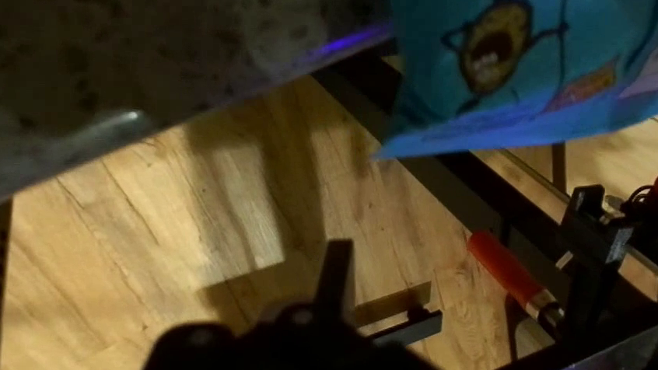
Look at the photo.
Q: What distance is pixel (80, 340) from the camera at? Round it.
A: About 1.2 m from the camera.
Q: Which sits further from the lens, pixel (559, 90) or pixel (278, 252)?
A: Looks like pixel (278, 252).
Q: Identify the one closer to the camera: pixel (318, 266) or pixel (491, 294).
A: Going with pixel (318, 266).
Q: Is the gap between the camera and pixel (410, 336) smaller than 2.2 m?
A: Yes.
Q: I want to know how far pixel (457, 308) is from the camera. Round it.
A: Somewhere near 1.6 m.
